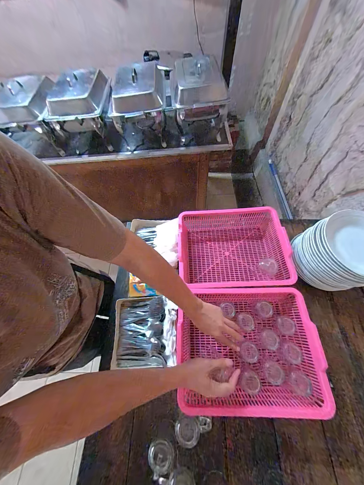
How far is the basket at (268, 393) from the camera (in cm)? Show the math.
Edge pixels: (176, 354), (325, 354)
Real size ≈ 46.8 cm
Apparent size = 325 - 176 = 149 px
Focal length ≈ 170 px
Depth = focal length × real size / apparent size = 170 × 46.8 / 149 = 53.4 cm
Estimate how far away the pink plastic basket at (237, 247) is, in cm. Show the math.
Edge pixels: (178, 247), (291, 247)
Real size ≈ 44.5 cm
Apparent size = 291 - 178 = 113 px
Depth = focal length × real size / apparent size = 170 × 44.5 / 113 = 66.9 cm
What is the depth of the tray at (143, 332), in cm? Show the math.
Edge pixels: (143, 297), (143, 368)
Real size ≈ 24.0 cm
Apparent size = 368 - 297 = 71 px
Depth = focal length × real size / apparent size = 170 × 24.0 / 71 = 57.5 cm
